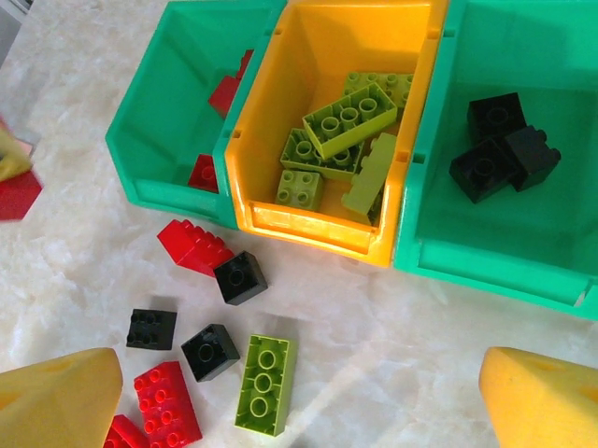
<question>Say whether the spot at (536, 264) sits closer to the lens than the spot at (279, 355) does.
a. Yes
b. No</question>
<answer>a</answer>
<question>Estimate depth: the yellow bin at pixel (308, 224).
a. 120 mm
b. 261 mm</question>
<answer>b</answer>
<question>Looking at this photo, what's the depth of the spot at (110, 283)?
a. 354 mm
b. 734 mm</question>
<answer>a</answer>
<question>What's the depth of the spot at (474, 270) in this frame?
a. 223 mm
b. 469 mm</question>
<answer>a</answer>
<question>Is the spot at (465, 298) nearer than 610 mm to the camera or not?
a. Yes
b. No</question>
<answer>a</answer>
<question>Measure the straight-line distance from the spot at (110, 283) to the spot at (264, 400).
a. 98 mm
b. 199 mm</question>
<answer>b</answer>
<question>depth of the spot at (264, 400)
a. 401 mm
b. 255 mm</question>
<answer>b</answer>
